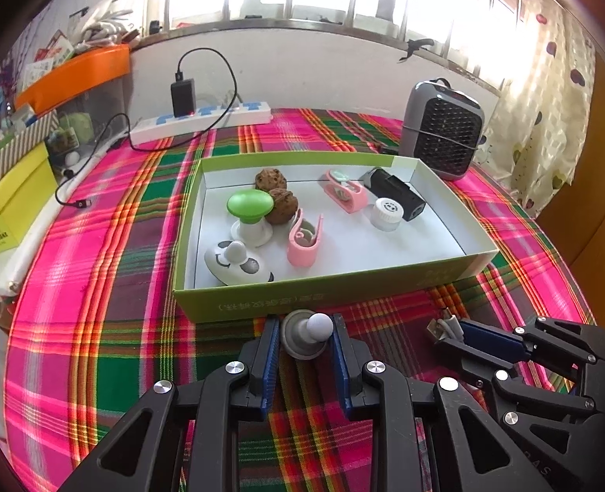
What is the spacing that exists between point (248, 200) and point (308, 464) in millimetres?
165

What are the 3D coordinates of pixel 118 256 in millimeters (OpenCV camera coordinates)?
(-155, 6, 159)

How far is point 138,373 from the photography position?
4.07 inches

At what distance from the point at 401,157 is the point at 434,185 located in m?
0.047

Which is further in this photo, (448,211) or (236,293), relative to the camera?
(448,211)

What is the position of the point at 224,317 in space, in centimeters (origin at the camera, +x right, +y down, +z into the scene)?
(-4.5, 4.1, 13.1)

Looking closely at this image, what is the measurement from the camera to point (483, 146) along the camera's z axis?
592mm

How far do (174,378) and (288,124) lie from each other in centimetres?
39.7

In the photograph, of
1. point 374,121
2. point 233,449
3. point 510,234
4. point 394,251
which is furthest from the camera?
point 374,121

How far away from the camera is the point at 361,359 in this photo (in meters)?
0.082

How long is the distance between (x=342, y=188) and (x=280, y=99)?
0.412 meters

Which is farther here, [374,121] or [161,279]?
[374,121]

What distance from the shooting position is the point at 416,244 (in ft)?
0.643

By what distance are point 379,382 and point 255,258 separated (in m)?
0.099

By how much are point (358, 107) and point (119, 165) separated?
20.92 inches

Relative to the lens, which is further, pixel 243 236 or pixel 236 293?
pixel 243 236

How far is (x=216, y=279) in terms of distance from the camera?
152 millimetres

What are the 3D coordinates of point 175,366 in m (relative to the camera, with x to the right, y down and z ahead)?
(-0.073, 0.068, 0.112)

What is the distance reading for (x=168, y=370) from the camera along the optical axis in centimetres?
10.9

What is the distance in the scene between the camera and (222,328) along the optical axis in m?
0.132

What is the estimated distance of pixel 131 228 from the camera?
18.2 centimetres

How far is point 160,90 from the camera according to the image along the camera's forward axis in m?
0.406

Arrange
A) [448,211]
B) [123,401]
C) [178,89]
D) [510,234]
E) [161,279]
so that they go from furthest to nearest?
[178,89] > [510,234] > [448,211] > [161,279] > [123,401]
